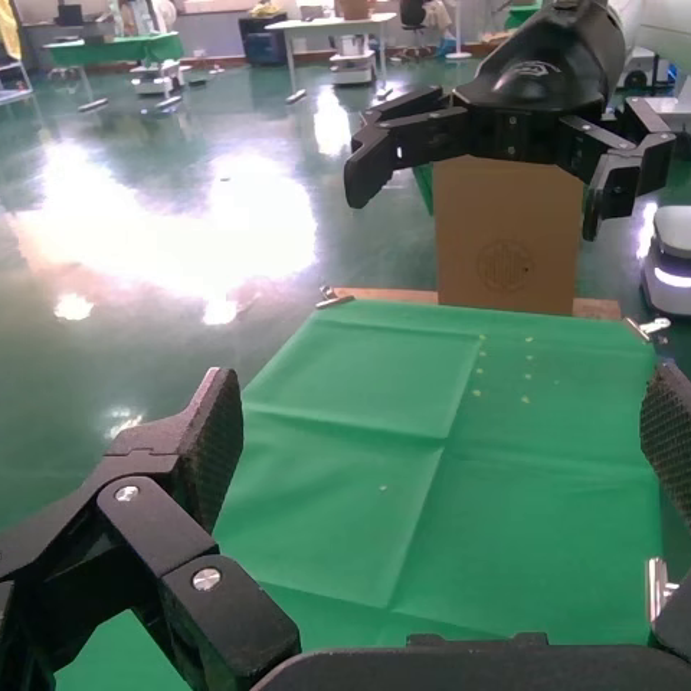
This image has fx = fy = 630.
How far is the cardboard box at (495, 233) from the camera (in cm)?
167.7
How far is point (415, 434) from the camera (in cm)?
84.5
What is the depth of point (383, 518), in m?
0.73
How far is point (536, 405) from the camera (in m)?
0.89
